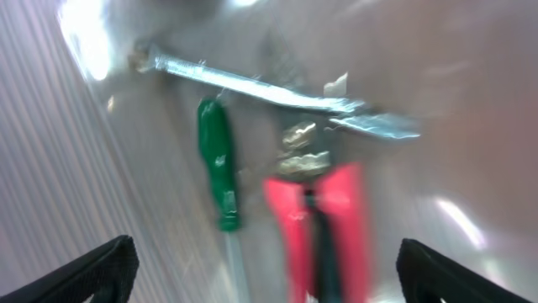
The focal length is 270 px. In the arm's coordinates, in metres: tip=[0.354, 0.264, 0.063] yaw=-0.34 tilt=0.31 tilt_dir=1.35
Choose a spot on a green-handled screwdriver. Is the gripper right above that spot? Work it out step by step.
Green-handled screwdriver: at (215, 142)
Spot straight below the gripper: (270, 203)
Error right in the image ≈ -0.031 m
Error up in the image ≈ 0.031 m
Image right, in the arm's axes = (cos(yaw), sin(yaw)) = (cos(-0.34), sin(-0.34)) = (0.943, -0.333)
Image up, in the arm's axes = (-sin(yaw), cos(yaw)) = (0.333, 0.943)
Move = error right × image right + error up × image up = -0.031 × (0.943, -0.333) + 0.031 × (0.333, 0.943) = (-0.019, 0.040) m
New position = tip + move = (0.354, 0.264) + (-0.019, 0.040) = (0.335, 0.304) m
Length of the move = √((-0.019)² + 0.040²) = 0.044 m
Lined up (within 0.02 m)? 0.044 ≥ 0.02, so no
